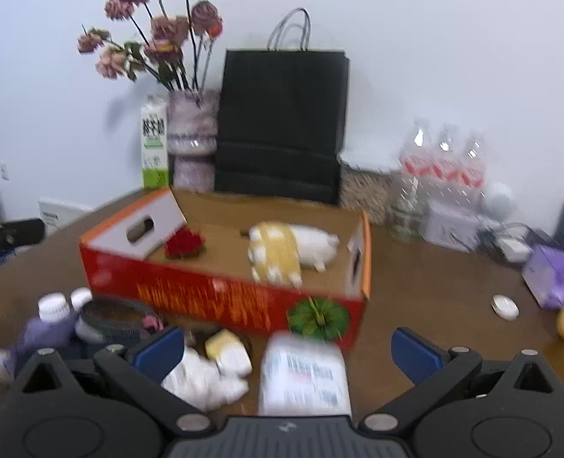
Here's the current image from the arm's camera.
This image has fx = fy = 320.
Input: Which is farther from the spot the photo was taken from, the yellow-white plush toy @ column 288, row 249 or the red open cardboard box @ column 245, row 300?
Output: yellow-white plush toy
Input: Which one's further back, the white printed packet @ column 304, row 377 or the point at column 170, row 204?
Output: point at column 170, row 204
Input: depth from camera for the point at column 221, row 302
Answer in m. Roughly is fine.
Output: 0.31
